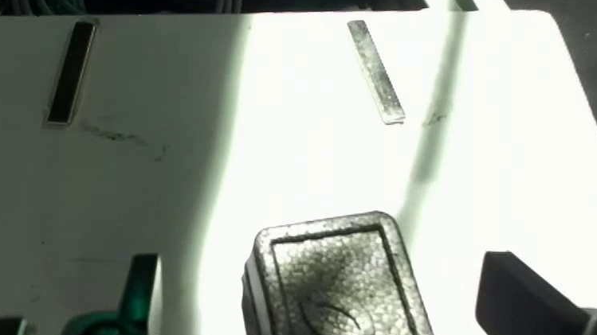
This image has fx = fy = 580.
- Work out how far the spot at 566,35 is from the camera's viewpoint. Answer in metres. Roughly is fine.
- I'd say 0.41 m.
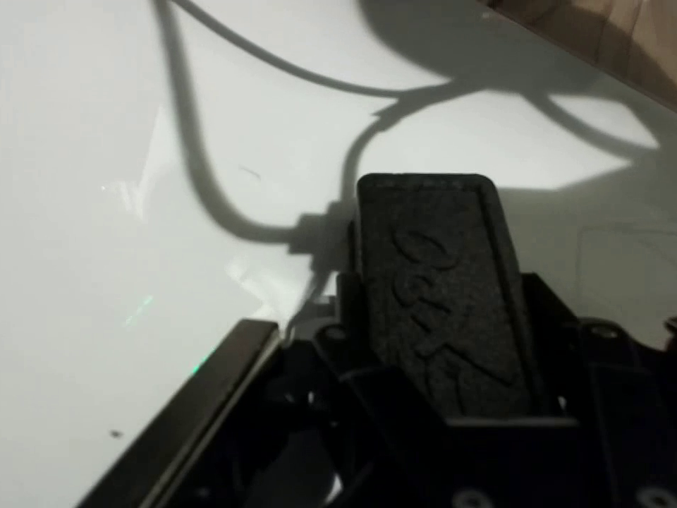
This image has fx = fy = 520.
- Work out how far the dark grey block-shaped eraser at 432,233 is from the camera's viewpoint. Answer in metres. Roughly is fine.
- I'd say 0.16 m.
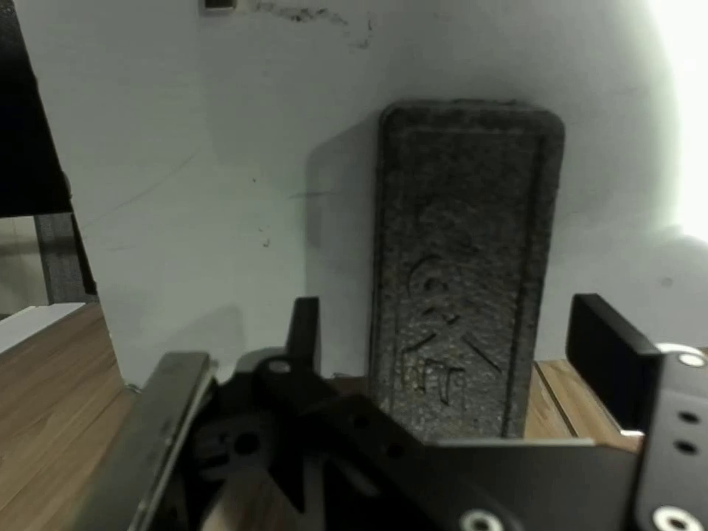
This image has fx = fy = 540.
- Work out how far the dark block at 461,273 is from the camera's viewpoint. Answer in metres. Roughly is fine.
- I'd say 0.17 m.
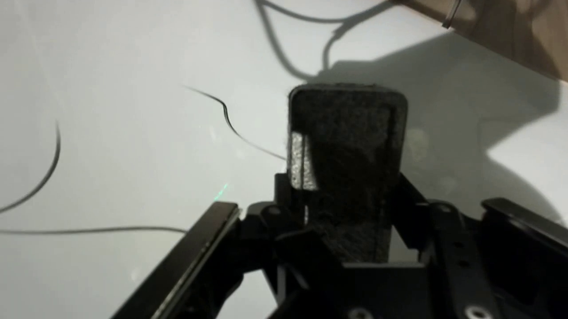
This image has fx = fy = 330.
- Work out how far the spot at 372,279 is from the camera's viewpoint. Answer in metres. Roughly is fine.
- I'd say 0.09 m.
